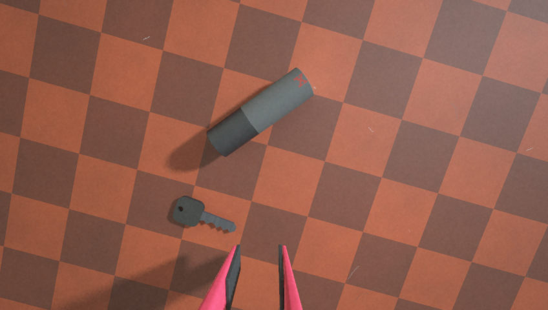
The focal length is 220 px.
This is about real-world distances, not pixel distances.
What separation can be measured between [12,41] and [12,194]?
108 millimetres

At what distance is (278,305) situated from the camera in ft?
0.55

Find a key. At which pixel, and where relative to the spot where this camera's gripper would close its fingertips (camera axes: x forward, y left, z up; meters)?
(198, 214), offset (0.018, 0.045, 0.022)

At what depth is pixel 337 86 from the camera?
150 mm

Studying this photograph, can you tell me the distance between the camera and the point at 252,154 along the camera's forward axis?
155 mm

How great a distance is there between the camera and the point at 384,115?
0.15 meters

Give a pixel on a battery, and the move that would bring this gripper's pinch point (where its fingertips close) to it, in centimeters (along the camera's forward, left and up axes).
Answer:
[260,112], offset (-0.8, -0.1, 9.0)

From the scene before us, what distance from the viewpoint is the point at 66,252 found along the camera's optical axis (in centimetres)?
16.5

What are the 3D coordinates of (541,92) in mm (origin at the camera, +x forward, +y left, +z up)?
(149, -183, 43)

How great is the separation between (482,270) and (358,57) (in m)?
0.18

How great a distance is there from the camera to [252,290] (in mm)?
167

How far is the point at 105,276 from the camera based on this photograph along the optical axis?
167 mm

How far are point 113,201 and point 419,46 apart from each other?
0.791 ft

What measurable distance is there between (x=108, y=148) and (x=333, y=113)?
16.1 centimetres

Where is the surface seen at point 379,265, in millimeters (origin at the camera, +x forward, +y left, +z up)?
(164, -79, -83)

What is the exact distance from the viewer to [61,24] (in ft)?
0.48
